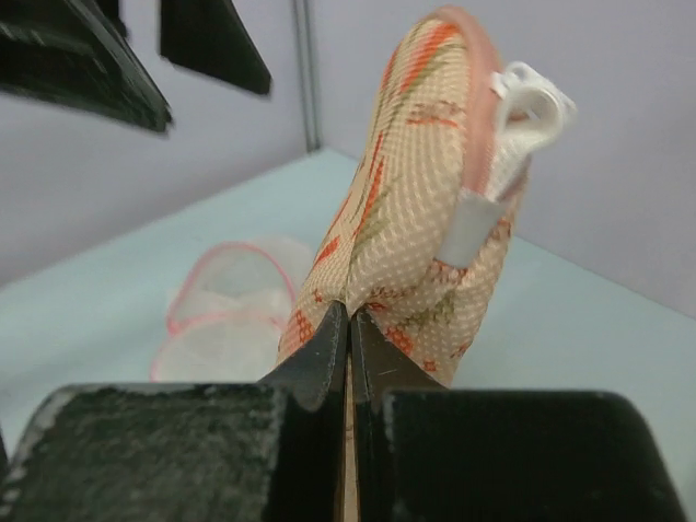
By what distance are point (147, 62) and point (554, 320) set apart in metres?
0.724

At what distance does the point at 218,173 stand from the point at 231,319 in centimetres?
41.5

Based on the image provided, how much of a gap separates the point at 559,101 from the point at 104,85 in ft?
0.549

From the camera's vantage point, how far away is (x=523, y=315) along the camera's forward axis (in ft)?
1.837

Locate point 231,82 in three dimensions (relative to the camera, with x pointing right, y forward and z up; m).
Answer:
(-0.070, 0.255, 0.106)

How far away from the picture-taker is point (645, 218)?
1.758 ft

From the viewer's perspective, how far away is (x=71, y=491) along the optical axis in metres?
0.030

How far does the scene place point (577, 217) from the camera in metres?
0.604

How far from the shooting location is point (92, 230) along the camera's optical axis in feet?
2.456

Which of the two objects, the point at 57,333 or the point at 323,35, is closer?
the point at 57,333

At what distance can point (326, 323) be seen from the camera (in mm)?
118

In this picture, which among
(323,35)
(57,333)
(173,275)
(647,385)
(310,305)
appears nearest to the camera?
(310,305)

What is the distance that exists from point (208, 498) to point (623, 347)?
601mm

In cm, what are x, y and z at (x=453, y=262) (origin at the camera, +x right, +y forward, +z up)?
(3.2, 12.8, 0.0)

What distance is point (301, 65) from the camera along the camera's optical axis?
865 mm

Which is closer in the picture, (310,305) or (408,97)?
(408,97)

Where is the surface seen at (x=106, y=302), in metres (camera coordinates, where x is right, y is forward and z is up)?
(-0.347, 0.614, -0.060)

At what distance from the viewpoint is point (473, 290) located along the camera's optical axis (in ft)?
0.439

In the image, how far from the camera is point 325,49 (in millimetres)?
835

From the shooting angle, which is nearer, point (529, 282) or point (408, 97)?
point (408, 97)

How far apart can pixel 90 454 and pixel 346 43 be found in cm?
86.2

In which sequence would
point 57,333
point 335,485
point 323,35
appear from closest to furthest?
point 335,485 < point 57,333 < point 323,35

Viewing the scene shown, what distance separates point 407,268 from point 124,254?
69.1cm
